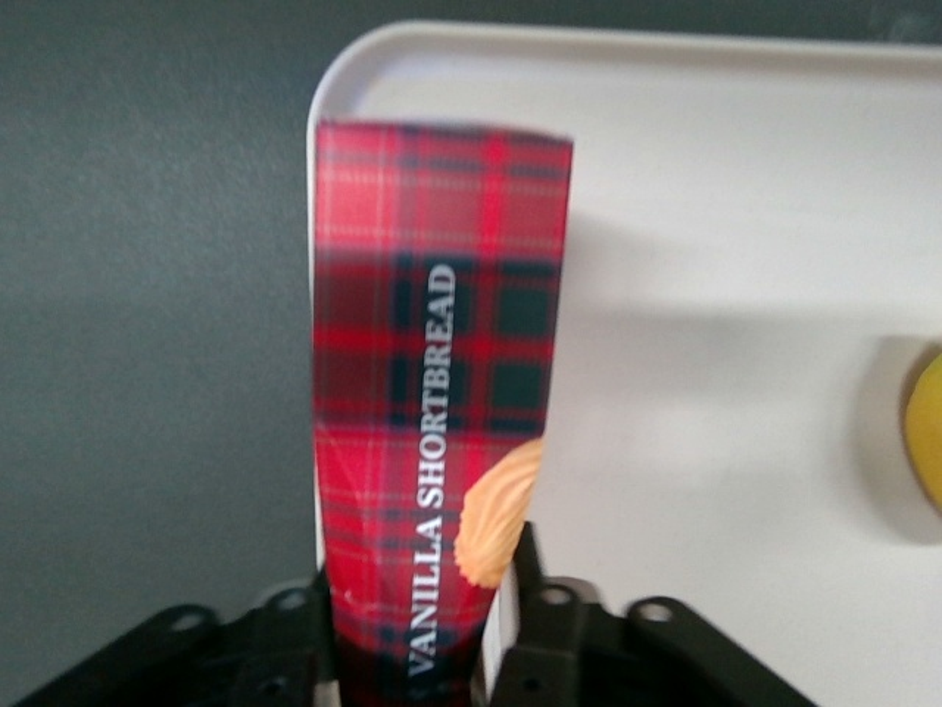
Query: Which is the closer one to the gripper tips, the tray located at (707,221) or the red cookie box located at (436,383)?
Result: The red cookie box.
